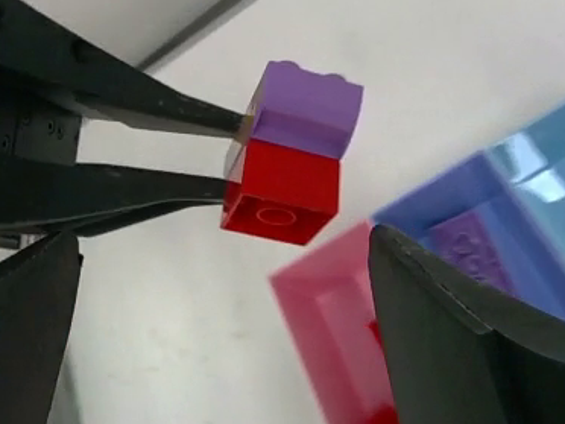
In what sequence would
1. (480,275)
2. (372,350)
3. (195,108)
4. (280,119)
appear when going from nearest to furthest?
1. (280,119)
2. (195,108)
3. (480,275)
4. (372,350)

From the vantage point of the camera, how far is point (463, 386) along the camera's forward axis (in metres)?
0.088

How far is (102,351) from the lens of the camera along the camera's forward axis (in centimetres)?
50.6

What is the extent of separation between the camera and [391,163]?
1.440ft

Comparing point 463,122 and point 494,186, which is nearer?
point 494,186

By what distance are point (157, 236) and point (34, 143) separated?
1.035 ft

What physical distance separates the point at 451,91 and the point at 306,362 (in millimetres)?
220

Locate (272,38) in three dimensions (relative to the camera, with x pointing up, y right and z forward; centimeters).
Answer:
(15.5, -0.9, 52.7)

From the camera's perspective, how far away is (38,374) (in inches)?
4.71

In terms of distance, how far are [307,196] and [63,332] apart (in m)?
0.084

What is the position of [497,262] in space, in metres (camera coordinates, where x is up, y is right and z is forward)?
(-0.029, 0.126, 0.364)

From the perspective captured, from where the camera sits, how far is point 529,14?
425 mm

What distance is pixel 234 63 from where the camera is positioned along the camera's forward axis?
1.769 ft

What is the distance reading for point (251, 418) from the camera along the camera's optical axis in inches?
16.85

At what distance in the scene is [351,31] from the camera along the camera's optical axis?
491mm

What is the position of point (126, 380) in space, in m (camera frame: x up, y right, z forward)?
(-0.135, -0.125, 0.485)

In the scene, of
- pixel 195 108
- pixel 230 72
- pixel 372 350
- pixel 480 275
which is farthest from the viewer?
pixel 230 72

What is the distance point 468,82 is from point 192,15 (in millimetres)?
351

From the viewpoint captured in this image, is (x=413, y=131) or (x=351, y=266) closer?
(x=351, y=266)

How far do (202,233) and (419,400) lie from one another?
0.395 metres

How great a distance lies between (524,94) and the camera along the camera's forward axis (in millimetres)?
409

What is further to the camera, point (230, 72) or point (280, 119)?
point (230, 72)
